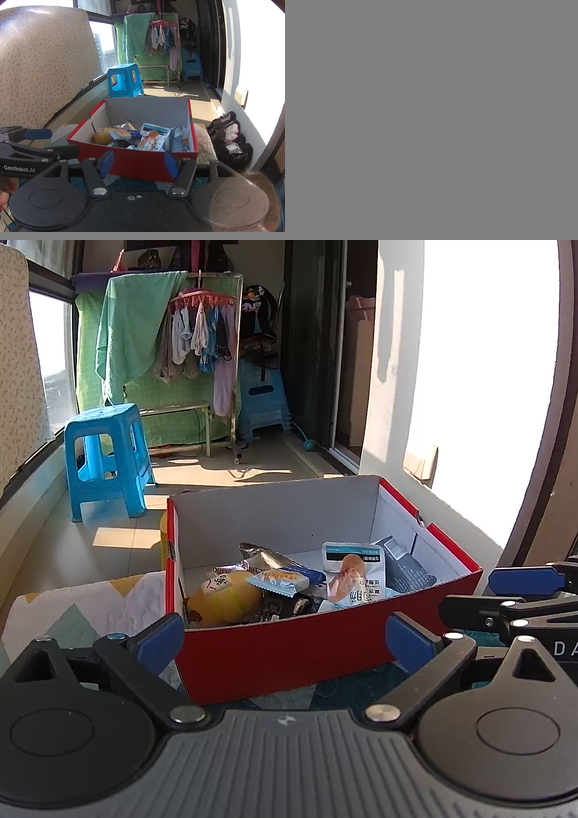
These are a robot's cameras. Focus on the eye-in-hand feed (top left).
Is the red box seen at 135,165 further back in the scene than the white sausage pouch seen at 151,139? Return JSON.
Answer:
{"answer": false}
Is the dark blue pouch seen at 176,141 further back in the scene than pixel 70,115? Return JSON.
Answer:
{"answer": false}
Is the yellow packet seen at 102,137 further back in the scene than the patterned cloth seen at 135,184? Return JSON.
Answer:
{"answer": true}
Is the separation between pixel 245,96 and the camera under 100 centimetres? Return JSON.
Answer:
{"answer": true}
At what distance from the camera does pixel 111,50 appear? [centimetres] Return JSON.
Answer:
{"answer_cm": 212.5}
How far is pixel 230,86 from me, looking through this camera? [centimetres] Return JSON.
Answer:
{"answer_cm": 83.0}
